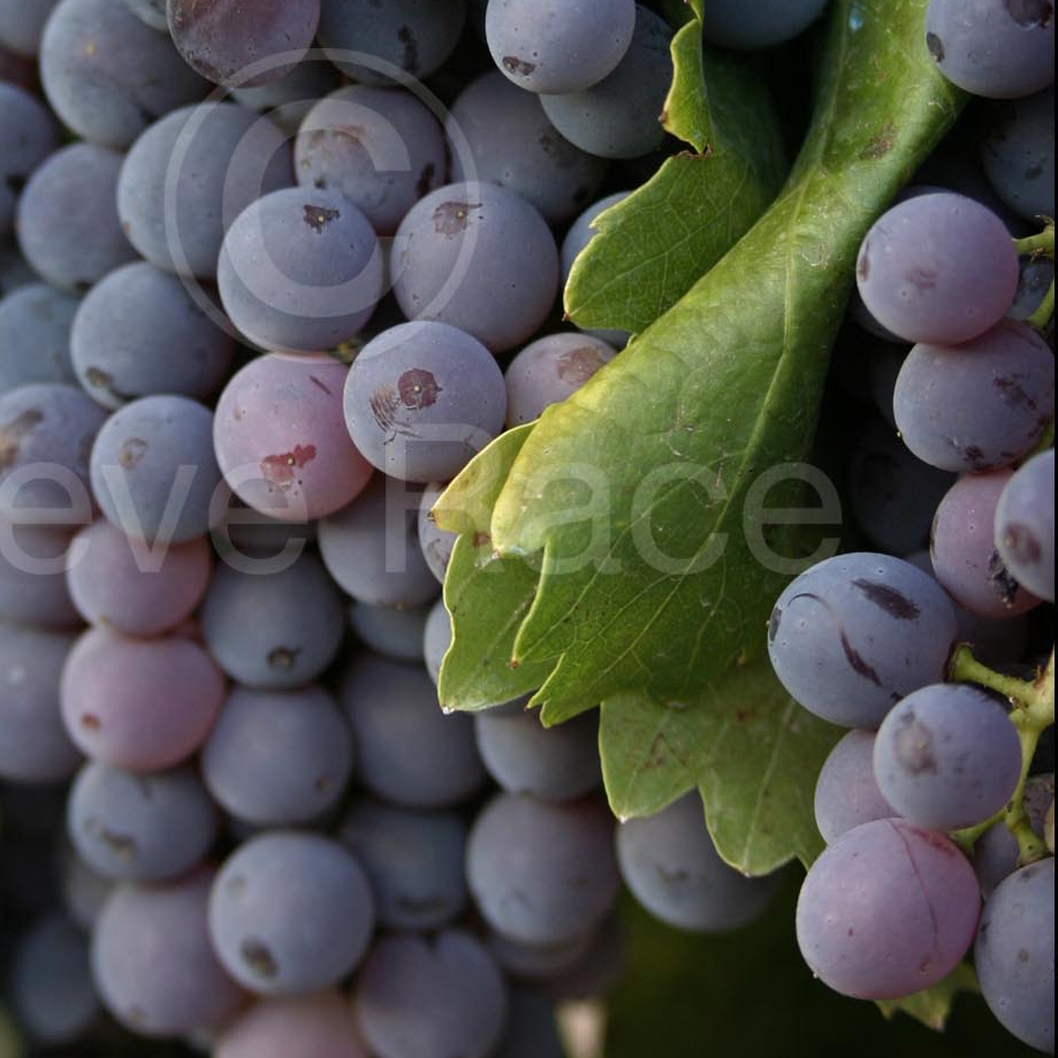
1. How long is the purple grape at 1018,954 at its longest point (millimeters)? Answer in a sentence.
Tip to tip, the purple grape at 1018,954 measures about 12 mm.
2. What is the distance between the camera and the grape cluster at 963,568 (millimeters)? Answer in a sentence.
From the lens, the grape cluster at 963,568 is about 229 mm away.
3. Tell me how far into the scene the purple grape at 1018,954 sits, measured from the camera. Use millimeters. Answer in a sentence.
From the viewpoint of this photo, the purple grape at 1018,954 is 222 mm away.
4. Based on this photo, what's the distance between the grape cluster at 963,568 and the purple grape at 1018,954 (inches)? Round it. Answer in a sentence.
From the grape cluster at 963,568 to the purple grape at 1018,954 it is 1 in.
